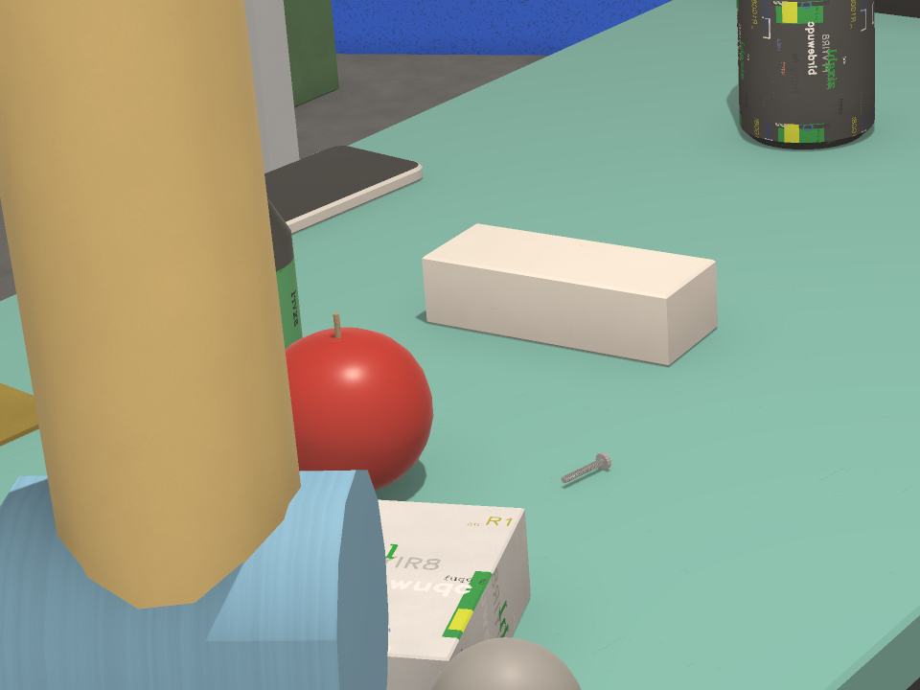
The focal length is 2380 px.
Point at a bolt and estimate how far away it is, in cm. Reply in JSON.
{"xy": [600, 463], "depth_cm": 97.5}
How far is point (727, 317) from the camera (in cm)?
111.6
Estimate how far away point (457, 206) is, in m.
1.283
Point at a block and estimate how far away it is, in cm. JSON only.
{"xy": [571, 293], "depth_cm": 108.2}
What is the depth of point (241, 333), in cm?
59.5
